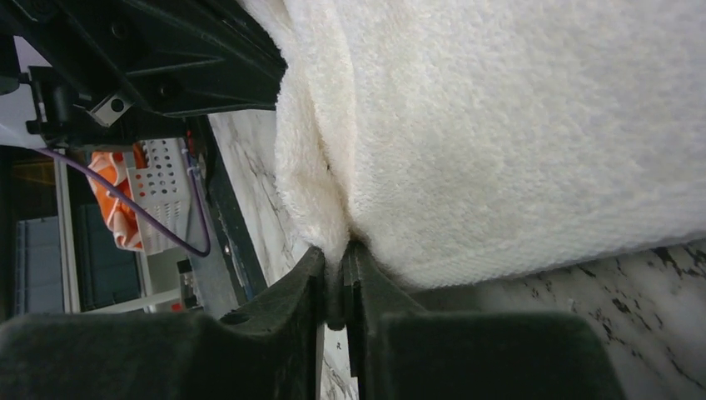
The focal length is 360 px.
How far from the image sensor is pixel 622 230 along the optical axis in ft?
0.209

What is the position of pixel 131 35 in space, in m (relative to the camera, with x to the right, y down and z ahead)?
(-0.094, -0.070, 0.149)

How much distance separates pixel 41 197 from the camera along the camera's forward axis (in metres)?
2.087

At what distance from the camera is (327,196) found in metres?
0.129

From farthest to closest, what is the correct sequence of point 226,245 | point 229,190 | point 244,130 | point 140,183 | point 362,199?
point 140,183 → point 226,245 → point 229,190 → point 244,130 → point 362,199

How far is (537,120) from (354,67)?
0.059 metres

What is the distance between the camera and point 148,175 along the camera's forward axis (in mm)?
575

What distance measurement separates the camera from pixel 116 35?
0.145 metres

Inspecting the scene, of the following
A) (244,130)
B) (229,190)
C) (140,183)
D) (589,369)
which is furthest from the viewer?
(140,183)

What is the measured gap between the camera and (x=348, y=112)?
11.9 cm

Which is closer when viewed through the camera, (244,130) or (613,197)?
(613,197)

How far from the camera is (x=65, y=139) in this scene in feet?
1.155

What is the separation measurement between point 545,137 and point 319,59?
0.258 ft

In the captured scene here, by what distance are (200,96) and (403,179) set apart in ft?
0.371

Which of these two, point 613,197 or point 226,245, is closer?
point 613,197

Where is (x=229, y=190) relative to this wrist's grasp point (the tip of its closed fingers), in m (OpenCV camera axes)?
(-0.120, -0.030, 0.213)

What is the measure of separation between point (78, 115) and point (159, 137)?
0.086 metres

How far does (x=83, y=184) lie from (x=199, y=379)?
270.2 centimetres

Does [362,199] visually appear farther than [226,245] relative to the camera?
No

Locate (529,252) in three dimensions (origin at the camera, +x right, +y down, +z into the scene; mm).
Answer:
(38, 11, 79)

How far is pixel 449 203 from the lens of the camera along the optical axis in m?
0.094

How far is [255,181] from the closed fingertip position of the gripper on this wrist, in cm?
14.9

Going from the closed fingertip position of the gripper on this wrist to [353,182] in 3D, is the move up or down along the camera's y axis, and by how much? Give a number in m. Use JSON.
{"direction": "up", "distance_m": 0.025}

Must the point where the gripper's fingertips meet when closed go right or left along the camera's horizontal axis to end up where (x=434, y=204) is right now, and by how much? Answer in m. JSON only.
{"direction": "right", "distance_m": 0.028}

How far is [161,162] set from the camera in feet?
1.930

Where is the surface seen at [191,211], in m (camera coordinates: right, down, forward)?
(-0.288, 0.015, 0.632)

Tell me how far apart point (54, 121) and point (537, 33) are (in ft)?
1.385
